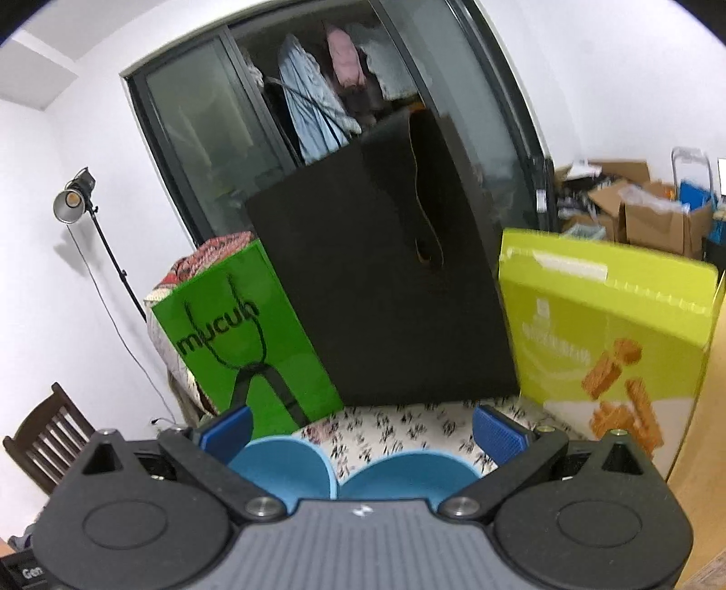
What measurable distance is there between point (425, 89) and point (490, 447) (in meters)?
2.226

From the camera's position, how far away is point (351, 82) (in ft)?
6.459

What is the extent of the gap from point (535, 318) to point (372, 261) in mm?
177

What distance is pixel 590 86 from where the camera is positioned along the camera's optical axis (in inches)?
58.41

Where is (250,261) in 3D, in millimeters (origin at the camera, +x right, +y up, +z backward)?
(-146, 84, -410)

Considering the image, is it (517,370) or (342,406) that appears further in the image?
(342,406)

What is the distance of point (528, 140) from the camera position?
1.946 meters

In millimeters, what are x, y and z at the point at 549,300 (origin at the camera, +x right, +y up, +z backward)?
(154, 22, -250)

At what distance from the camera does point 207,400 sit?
2.754 ft

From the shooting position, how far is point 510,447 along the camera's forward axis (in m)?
0.100

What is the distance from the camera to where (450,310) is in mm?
348

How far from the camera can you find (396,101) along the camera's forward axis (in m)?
2.319

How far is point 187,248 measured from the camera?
164.1cm

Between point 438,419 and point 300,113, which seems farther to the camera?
point 300,113

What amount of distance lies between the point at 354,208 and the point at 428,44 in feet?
7.304

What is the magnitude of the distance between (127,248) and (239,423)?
1819mm

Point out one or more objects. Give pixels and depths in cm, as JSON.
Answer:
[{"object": "yellow-green box", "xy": [604, 327], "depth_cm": 20.2}]

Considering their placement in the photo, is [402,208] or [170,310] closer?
[402,208]
